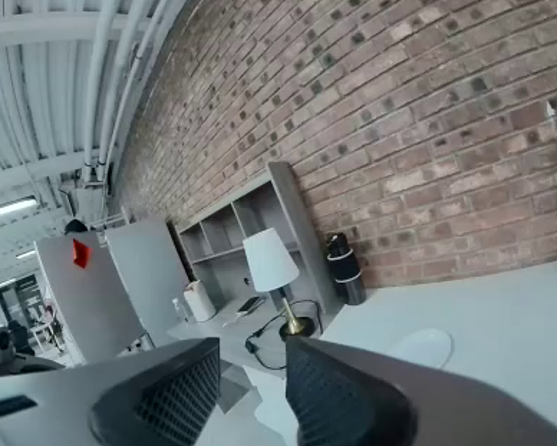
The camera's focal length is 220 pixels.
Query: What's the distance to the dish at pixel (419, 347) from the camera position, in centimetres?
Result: Roughly 41.4 centimetres.
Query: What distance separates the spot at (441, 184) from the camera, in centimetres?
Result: Roughly 56.6 centimetres.
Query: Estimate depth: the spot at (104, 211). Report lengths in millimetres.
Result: Roughly 3191 millimetres.
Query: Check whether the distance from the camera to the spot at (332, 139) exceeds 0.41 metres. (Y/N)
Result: Y.
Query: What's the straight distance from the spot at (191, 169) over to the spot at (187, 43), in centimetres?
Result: Roughly 77.9 centimetres.
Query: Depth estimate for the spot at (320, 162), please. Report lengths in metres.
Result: Roughly 0.783 metres.
